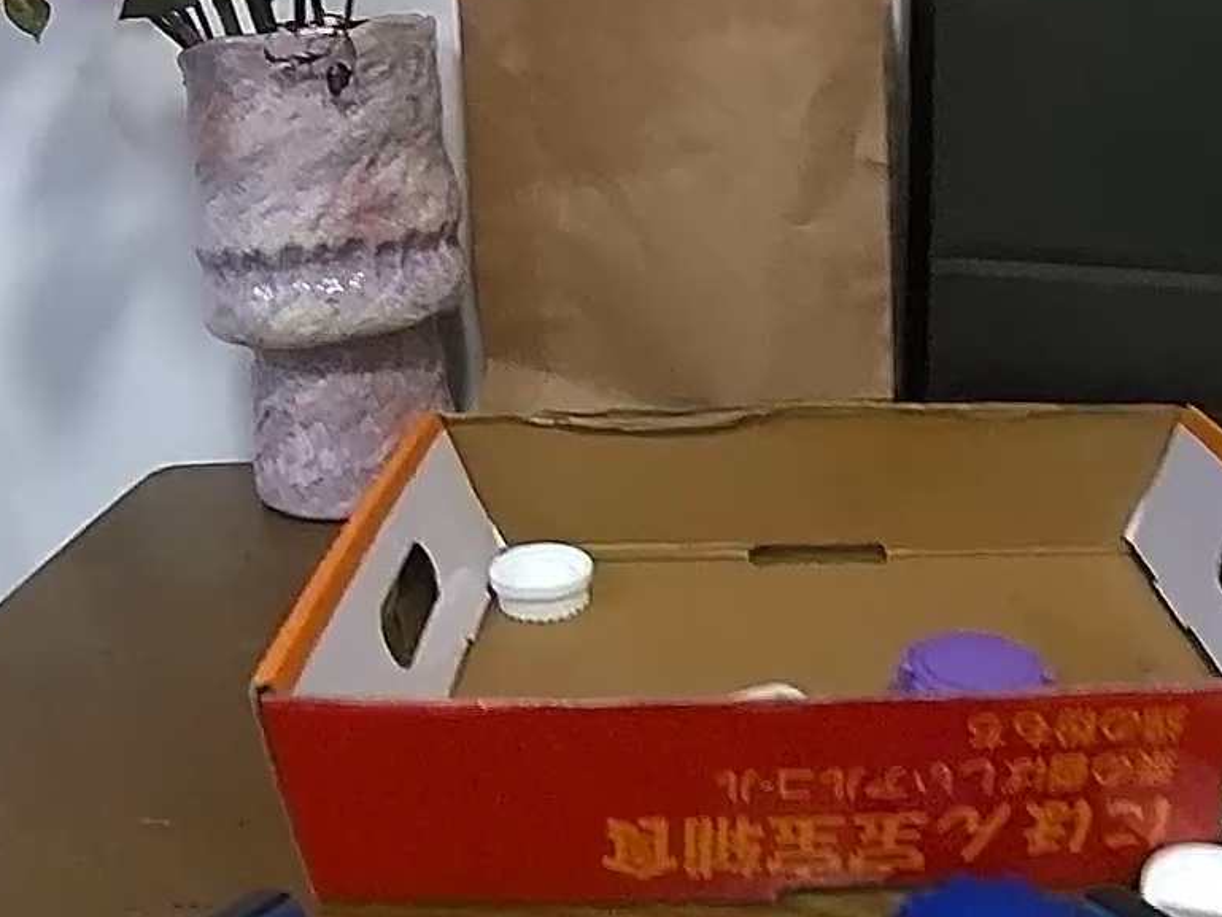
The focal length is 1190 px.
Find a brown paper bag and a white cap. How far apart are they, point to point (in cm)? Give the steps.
Brown paper bag: at (682, 183), depth ~ 53.5 cm
White cap: at (542, 584), depth ~ 47.2 cm
Gap across the image ~ 19.8 cm
Depth gap = 53.5 - 47.2 = 6.3 cm
Straight-line distance = sqrt(gap across the image**2 + depth gap**2) = sqrt(19.8**2 + 6.3**2) = 20.8 cm
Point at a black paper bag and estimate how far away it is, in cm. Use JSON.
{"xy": [1183, 151], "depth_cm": 46.3}
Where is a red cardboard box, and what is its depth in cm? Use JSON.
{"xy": [857, 803], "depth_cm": 30.6}
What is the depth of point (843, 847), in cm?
31.4
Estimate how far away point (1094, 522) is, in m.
0.515
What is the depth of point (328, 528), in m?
0.576
